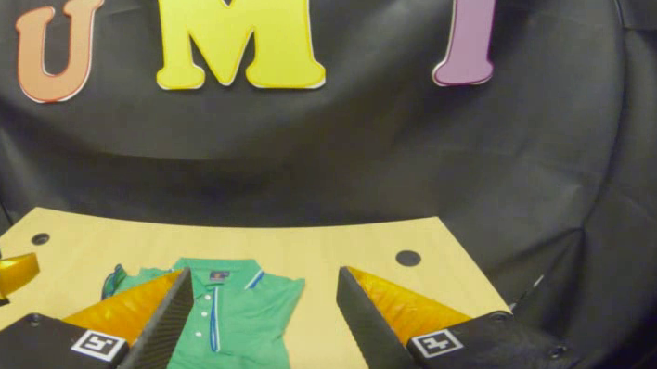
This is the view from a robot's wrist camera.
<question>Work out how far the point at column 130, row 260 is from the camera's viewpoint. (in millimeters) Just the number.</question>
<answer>482</answer>
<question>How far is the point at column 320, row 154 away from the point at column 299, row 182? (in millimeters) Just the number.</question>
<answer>87</answer>
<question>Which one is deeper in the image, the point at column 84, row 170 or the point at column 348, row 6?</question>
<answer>point at column 84, row 170</answer>
